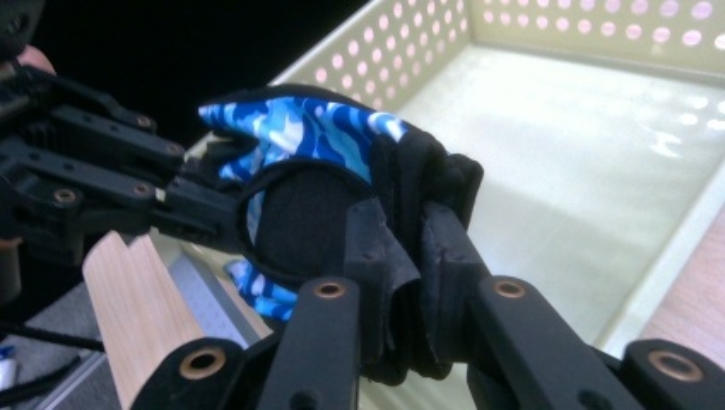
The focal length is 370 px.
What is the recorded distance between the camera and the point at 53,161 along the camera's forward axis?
0.430 ft

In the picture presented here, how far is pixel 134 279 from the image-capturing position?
293 millimetres

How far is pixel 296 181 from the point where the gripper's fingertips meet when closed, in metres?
0.033

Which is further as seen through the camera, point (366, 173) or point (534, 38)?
point (534, 38)

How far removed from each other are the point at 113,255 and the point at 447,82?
1.041 feet

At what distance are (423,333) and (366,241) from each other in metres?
0.026

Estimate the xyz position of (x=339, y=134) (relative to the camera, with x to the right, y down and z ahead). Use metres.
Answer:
(-0.007, -0.021, 0.111)

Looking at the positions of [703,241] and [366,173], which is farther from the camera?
[703,241]

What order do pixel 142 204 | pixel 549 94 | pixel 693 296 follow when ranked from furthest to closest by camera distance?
1. pixel 549 94
2. pixel 693 296
3. pixel 142 204

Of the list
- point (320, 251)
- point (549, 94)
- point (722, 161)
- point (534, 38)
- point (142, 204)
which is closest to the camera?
point (320, 251)

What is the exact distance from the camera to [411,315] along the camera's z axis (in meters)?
0.087

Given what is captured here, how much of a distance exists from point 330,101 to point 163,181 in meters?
0.099

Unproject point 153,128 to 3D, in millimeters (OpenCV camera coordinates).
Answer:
(-98, -35, 173)

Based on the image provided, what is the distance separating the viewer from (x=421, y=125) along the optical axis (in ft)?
0.915

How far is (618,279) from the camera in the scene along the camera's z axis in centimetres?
17.1

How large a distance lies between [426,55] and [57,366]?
1590 mm

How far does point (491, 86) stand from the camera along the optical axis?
277 millimetres

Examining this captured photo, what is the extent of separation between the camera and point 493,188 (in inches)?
8.85

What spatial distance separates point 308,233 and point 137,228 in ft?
0.249

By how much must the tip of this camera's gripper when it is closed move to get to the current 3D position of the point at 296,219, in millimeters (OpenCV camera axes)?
(-29, -2, 0)

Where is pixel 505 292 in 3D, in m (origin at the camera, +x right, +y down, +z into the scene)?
(0.026, 0.016, 0.066)

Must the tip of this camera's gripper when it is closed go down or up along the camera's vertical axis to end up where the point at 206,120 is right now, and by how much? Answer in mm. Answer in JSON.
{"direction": "up", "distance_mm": 40}

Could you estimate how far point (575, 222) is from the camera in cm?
19.4

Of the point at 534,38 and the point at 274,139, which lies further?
the point at 534,38

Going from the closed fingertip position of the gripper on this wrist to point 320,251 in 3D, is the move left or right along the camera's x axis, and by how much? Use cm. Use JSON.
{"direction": "left", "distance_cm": 2.1}

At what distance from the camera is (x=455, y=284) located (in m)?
0.073

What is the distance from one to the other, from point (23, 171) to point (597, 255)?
0.238 metres
